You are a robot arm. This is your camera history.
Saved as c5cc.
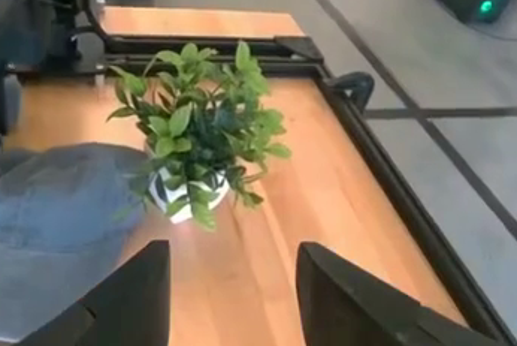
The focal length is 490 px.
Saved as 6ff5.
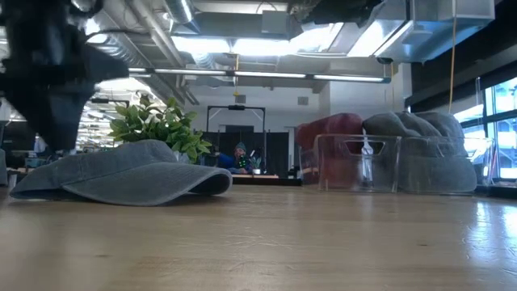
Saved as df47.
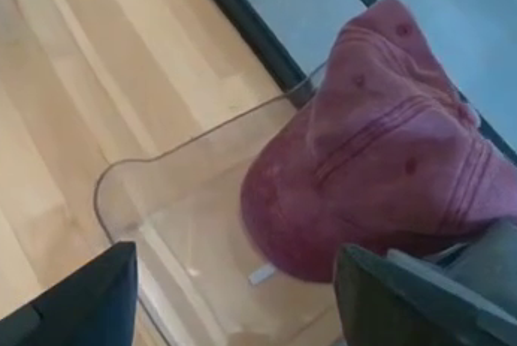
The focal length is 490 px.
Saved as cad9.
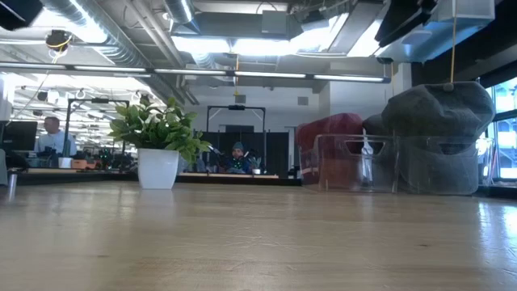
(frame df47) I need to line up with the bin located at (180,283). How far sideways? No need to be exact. Left 20 mm
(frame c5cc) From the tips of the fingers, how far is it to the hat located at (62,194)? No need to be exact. 325 mm
